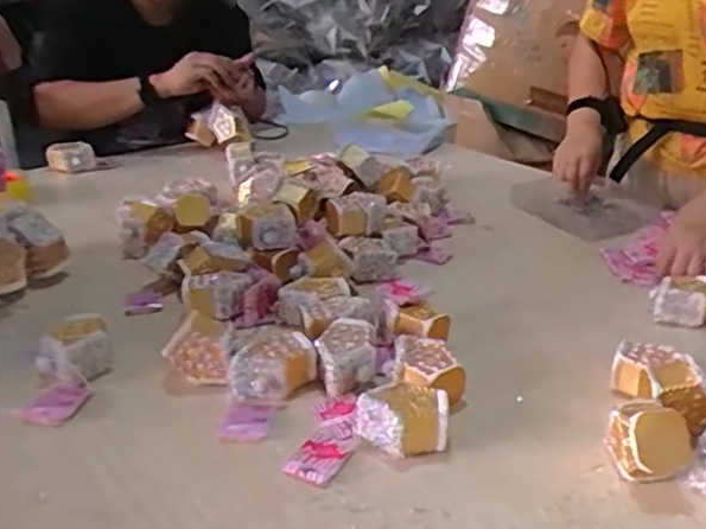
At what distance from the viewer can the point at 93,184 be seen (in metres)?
1.661

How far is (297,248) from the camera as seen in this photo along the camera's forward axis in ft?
3.442

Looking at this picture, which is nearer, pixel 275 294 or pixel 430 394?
pixel 430 394

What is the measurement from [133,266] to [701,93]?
991mm

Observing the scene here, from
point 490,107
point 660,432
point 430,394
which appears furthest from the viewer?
point 490,107

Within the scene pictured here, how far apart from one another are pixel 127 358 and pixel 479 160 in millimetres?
1107

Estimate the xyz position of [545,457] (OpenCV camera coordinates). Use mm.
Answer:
(187, 188, 680)

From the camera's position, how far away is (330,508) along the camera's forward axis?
0.631m

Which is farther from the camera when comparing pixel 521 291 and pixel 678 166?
pixel 678 166

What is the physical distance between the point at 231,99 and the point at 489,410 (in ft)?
4.014

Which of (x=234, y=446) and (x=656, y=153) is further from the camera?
(x=656, y=153)

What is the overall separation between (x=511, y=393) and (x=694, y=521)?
23.1cm

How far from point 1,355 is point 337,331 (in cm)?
43.8

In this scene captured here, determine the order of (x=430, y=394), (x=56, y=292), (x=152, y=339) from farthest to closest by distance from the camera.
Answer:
(x=56, y=292)
(x=152, y=339)
(x=430, y=394)

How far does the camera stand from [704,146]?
3.992 ft

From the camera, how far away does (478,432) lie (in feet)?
2.355

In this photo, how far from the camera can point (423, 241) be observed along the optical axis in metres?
1.113

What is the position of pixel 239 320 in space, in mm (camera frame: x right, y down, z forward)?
(-151, 75, 955)

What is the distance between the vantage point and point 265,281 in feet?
3.134

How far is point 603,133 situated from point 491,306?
544 millimetres

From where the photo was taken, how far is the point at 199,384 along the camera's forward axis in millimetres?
815

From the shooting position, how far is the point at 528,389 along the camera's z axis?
2.589ft

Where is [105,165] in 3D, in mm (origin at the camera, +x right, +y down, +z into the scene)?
(-576, -231, 1687)
